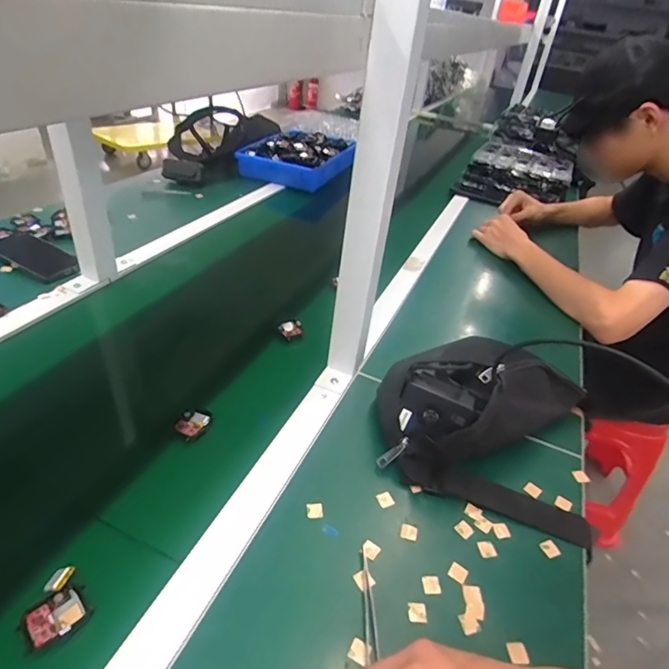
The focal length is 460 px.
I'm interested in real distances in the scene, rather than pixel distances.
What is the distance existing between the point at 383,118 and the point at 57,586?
49.7cm

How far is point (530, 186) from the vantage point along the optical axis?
1.416 m

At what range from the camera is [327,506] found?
46.9 centimetres

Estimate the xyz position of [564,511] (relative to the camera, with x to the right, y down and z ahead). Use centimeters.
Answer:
(24.9, 19.2, 50.1)

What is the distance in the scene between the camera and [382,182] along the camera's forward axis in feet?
1.577

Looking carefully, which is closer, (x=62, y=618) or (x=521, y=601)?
(x=62, y=618)

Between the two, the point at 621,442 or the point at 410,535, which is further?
the point at 621,442

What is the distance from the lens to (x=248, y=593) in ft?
1.284

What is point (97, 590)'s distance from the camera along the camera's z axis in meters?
0.385

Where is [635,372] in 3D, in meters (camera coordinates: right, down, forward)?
(0.641, 0.081, 0.985)

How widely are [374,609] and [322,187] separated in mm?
1047

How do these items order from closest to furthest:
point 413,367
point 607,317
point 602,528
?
point 413,367
point 607,317
point 602,528

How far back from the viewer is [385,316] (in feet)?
2.984

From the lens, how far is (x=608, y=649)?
1.129 m

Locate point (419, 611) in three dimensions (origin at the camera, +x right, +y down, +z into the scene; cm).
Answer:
(7.3, 23.9, 39.9)

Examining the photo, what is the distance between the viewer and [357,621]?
15.19 inches

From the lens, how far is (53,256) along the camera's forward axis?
806 mm

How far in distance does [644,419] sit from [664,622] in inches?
23.97

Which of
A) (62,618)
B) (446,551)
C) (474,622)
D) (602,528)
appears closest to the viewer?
(62,618)

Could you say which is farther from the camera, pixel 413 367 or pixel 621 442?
pixel 621 442

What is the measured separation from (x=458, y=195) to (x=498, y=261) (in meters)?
0.430

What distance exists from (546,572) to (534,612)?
0.047m

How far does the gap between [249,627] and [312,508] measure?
0.121 m
